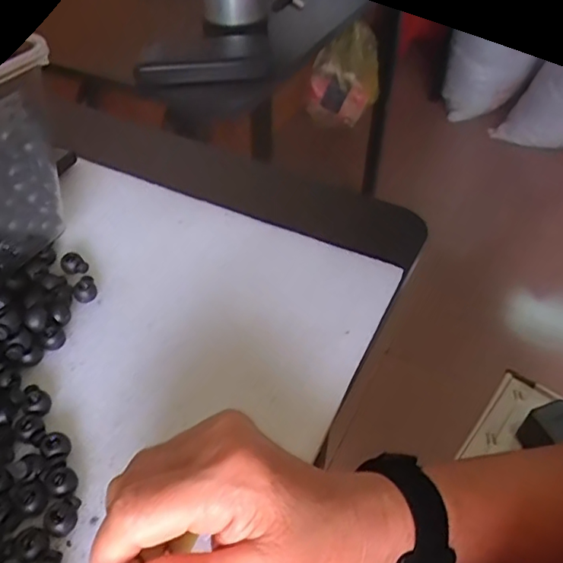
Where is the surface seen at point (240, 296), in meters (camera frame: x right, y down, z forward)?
(-0.029, 0.010, 0.389)

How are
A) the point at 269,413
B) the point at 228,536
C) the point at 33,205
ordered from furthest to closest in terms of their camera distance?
the point at 33,205 > the point at 269,413 > the point at 228,536

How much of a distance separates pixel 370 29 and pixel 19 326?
0.968 meters

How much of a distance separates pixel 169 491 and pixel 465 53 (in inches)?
59.97

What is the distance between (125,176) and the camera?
1.597 ft

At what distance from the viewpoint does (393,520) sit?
264 millimetres

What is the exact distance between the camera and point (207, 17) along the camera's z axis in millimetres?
680

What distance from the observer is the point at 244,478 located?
21.8cm

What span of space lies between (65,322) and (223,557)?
0.207m

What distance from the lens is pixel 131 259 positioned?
41.6cm

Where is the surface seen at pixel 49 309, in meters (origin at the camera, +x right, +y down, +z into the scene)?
(-0.148, 0.018, 0.355)

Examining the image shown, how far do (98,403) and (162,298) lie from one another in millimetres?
88

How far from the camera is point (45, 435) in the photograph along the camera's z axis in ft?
1.011

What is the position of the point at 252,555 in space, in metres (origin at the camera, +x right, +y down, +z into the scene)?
(-0.011, 0.105, 0.214)

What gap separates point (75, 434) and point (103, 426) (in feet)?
0.051

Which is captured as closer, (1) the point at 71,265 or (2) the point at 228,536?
(2) the point at 228,536

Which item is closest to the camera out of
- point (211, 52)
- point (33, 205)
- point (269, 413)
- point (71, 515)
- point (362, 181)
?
point (71, 515)

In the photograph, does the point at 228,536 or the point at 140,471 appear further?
the point at 140,471

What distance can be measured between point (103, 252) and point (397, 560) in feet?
0.946

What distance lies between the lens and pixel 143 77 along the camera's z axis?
1.970 feet

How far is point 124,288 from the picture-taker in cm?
39.7

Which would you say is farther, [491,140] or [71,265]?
[491,140]

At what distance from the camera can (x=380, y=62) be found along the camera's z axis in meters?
1.122
